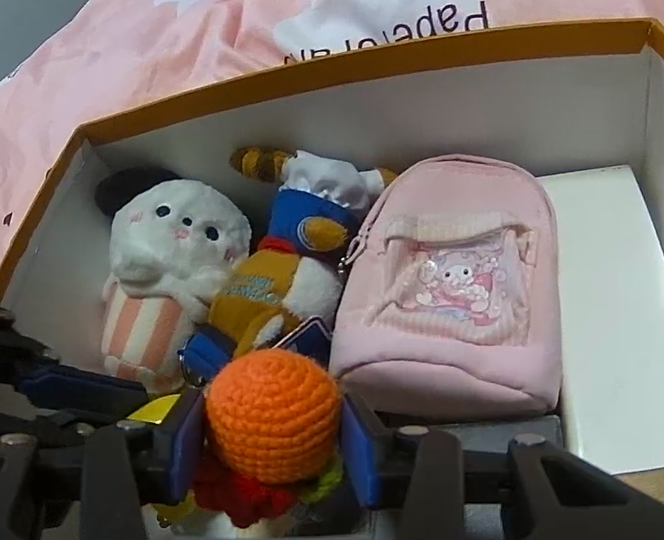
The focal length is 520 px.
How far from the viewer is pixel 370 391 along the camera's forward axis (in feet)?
0.656

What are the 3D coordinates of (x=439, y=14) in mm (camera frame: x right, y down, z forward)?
(68, -153, 292)

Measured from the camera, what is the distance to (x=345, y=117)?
0.799ft

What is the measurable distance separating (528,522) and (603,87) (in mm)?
203

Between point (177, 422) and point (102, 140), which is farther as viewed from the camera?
point (102, 140)

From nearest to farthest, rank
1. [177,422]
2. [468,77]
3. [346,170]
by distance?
[177,422] → [468,77] → [346,170]

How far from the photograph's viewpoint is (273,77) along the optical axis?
0.756 feet

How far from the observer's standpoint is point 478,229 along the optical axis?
0.207 meters

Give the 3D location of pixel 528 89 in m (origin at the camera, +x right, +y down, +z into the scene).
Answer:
(0.088, -0.079, 0.215)

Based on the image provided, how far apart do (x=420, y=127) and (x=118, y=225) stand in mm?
159

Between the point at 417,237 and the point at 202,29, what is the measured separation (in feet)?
0.991

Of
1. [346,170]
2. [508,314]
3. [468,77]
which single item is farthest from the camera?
[346,170]

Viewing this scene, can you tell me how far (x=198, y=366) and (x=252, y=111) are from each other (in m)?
0.122

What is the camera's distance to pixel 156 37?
444mm

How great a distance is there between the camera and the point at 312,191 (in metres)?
0.247

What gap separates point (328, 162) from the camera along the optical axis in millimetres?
253

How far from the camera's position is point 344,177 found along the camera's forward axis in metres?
0.248

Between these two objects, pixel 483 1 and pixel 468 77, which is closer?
pixel 468 77

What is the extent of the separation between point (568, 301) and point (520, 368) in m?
0.056

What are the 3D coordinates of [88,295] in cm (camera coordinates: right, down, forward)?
(-13.0, 1.3, 26.5)

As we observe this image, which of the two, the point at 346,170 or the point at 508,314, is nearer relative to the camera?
the point at 508,314

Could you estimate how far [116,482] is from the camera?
7.1 centimetres

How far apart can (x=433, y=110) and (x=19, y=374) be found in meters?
0.205
